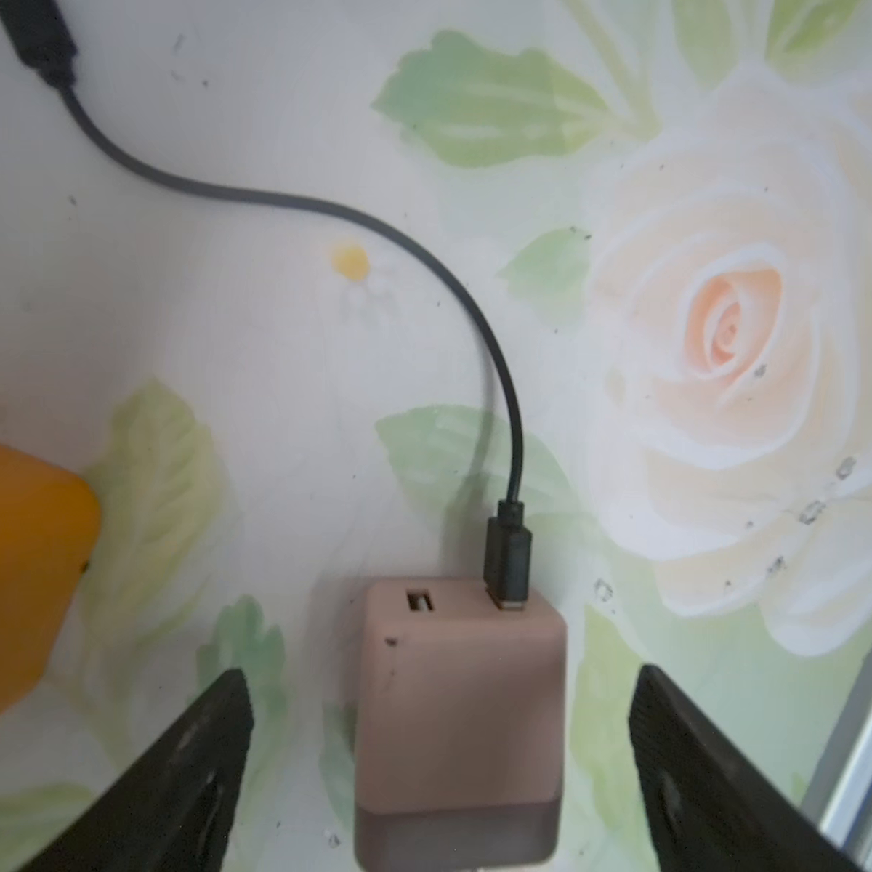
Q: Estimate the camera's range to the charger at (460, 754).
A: 8.9 cm
